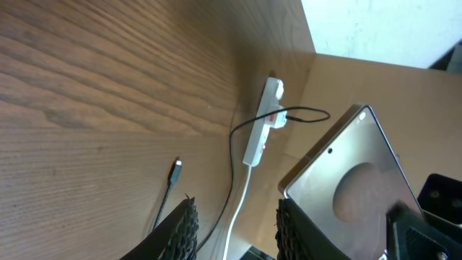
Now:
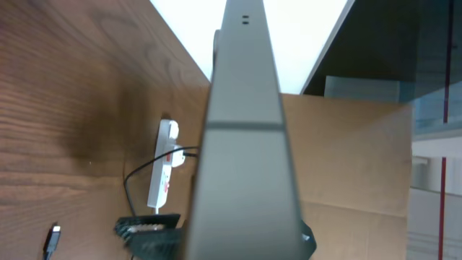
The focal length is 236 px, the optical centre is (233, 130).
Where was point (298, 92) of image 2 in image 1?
[426, 66]
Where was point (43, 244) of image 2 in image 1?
[168, 173]
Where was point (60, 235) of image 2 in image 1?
[180, 170]
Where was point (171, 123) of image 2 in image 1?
[278, 82]
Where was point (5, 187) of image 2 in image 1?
[150, 113]
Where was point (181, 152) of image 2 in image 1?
[285, 113]
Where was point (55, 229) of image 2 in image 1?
[177, 163]
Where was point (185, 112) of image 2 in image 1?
[288, 73]
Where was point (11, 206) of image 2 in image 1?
[152, 132]
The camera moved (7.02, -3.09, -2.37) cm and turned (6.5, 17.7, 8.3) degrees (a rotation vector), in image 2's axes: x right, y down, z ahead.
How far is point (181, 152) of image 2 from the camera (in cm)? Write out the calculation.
In image 1: (285, 113)
Lens distortion: small
Corrected for the turn = (285, 113) rotated by (-6.5, -17.7, -8.3) degrees = (210, 138)
Disparity in x = 210 - 181 = 29 px
Pixels from centre = 210 - 233 = -23 px
Depth = (focal length · move right - pixels from centre · move ahead) / disparity = (236 · 7.02 - (-23) · (-2.37)) / 29 = (1656.72 - 54.51) / 29 = 1602.21 / 29 = 55.2 cm
